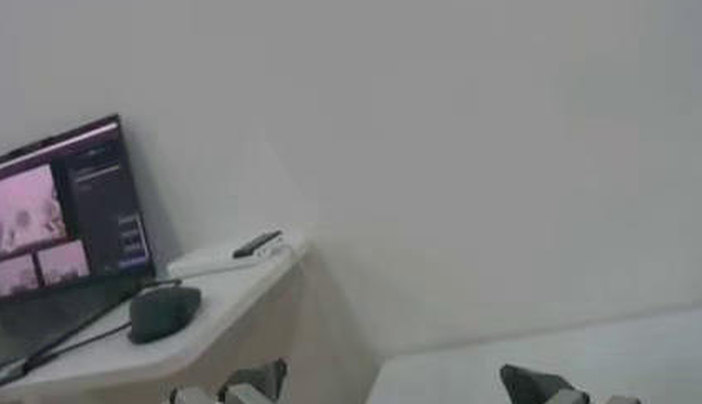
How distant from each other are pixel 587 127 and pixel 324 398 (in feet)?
1.827

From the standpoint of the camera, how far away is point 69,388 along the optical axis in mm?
533

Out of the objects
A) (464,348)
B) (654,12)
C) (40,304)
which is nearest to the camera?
(654,12)

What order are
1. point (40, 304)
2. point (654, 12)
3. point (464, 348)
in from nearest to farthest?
point (654, 12)
point (464, 348)
point (40, 304)

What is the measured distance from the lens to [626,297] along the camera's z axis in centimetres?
69.4

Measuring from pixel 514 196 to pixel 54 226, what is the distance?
0.725 metres

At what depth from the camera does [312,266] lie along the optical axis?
818mm

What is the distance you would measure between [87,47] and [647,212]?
0.827 metres

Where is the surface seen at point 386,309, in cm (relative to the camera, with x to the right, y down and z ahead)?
(5.2, 15.8, 79.7)

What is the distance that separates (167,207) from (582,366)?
0.640 m

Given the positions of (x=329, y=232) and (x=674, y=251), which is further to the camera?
(x=329, y=232)

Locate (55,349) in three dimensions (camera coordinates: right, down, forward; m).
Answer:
(-0.336, 0.169, 0.627)

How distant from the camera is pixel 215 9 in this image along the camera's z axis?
0.783 m

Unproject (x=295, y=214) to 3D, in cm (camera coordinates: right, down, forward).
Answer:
(-8.0, 1.9, 80.9)

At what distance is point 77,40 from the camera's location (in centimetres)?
86.0

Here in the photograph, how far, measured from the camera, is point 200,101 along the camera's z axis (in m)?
0.819

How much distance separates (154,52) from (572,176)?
0.612m

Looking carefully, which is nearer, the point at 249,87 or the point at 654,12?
the point at 654,12

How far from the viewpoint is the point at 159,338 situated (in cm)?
55.3

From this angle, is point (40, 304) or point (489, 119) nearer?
point (489, 119)

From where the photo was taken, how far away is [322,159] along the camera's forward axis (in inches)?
30.68

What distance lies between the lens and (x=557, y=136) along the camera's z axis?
2.233ft

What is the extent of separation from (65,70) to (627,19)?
800mm
